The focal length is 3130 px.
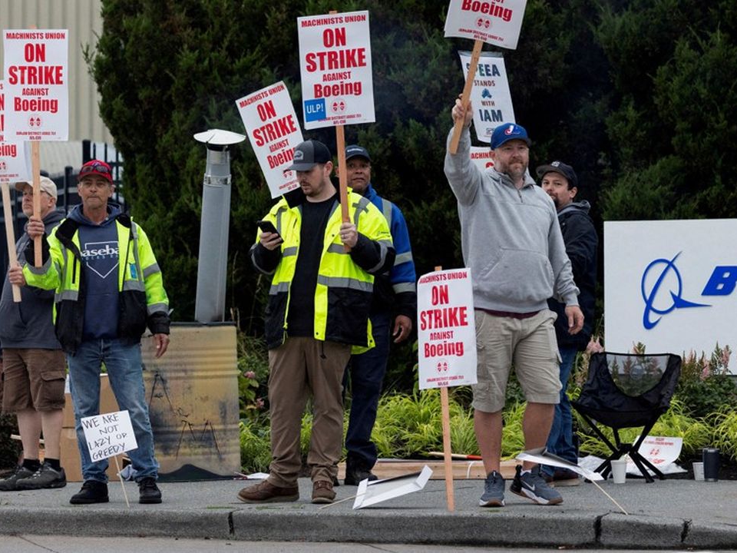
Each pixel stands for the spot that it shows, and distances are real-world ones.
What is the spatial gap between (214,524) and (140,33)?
13.5 metres

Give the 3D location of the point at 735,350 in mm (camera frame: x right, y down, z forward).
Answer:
(3004, 606, 25520)

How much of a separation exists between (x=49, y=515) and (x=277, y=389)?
4.77ft

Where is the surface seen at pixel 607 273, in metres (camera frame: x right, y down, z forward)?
(2.02, -0.03, 26.32)

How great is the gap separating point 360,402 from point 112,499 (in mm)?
1646

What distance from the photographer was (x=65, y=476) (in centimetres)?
2105

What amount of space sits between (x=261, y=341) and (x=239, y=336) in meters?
0.21

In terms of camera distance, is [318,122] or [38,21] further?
[38,21]

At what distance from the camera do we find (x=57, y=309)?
18.1m

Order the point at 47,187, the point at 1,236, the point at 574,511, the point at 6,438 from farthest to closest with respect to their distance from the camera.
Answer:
the point at 1,236 → the point at 6,438 → the point at 47,187 → the point at 574,511

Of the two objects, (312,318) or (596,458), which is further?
(596,458)

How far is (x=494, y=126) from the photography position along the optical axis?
24675 mm

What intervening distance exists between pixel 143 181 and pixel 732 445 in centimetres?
967

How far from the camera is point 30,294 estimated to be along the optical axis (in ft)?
65.6

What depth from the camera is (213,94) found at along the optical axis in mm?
29400

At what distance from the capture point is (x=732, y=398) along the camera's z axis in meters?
23.4

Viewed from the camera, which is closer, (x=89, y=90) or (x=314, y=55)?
(x=314, y=55)

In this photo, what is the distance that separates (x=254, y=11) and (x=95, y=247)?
11972 millimetres

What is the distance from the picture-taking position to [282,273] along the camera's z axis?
57.0ft

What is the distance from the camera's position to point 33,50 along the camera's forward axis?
18.5 m

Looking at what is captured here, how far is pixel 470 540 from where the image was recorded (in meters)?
15.9

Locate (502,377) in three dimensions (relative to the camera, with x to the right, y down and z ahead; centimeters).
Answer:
(73, 55, 1698)

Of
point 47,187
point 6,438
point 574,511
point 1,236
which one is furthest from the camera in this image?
point 1,236
